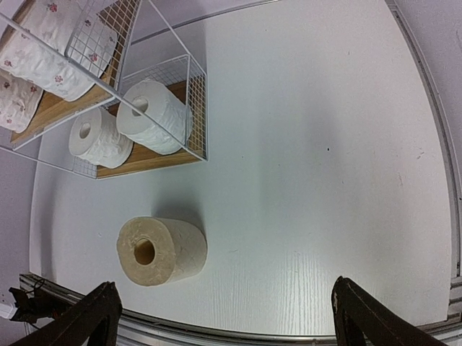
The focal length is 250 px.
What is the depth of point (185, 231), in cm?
37.8
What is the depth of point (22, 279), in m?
0.595
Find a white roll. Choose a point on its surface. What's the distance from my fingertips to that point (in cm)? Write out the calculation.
Where the fingertips would meet: at (224, 299), depth ≈ 9.3 cm
White roll: at (148, 95), depth ≈ 40.0 cm
Forward = object depth − fingertip depth = 40.0 − 9.3 = 30.7 cm
Right of the fingertips ≈ -13.4 cm
Down from the fingertips ≈ -18.7 cm
Straight-line distance = √(forward² + right² + down²) = √(30.7² + (-13.4)² + (-18.7)²) = 38.4 cm
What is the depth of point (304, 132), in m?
0.408
